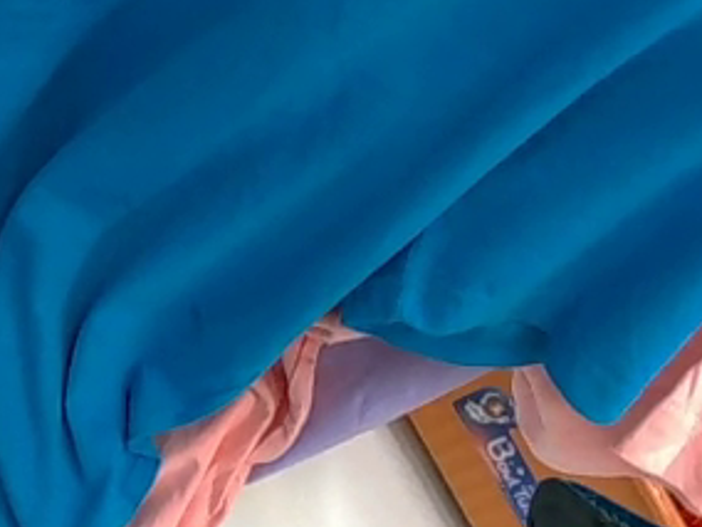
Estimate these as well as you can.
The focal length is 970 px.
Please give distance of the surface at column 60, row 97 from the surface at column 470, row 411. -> 34.8 cm
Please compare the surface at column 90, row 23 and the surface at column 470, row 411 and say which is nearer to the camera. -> The surface at column 90, row 23
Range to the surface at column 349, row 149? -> 34.6 cm
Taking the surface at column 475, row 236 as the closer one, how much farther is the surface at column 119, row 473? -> 9.3 cm
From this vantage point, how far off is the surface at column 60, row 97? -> 38.8 cm
